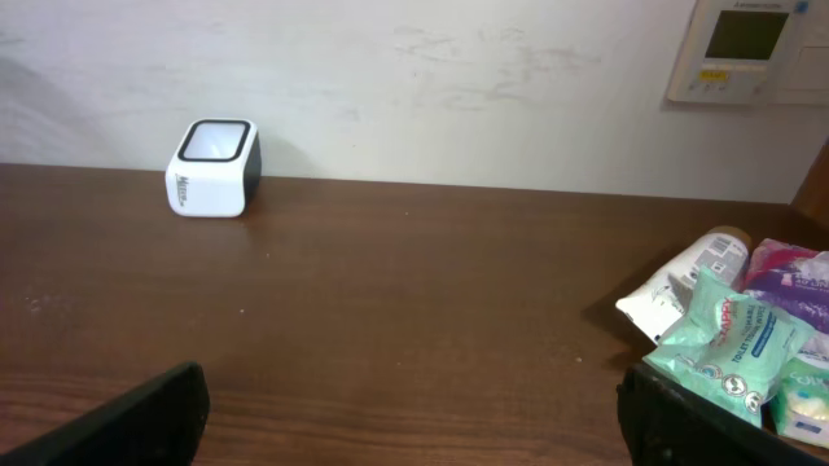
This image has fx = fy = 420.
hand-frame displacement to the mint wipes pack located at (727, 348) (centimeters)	22.0 to the right / 12.4 down / 16.0 forward
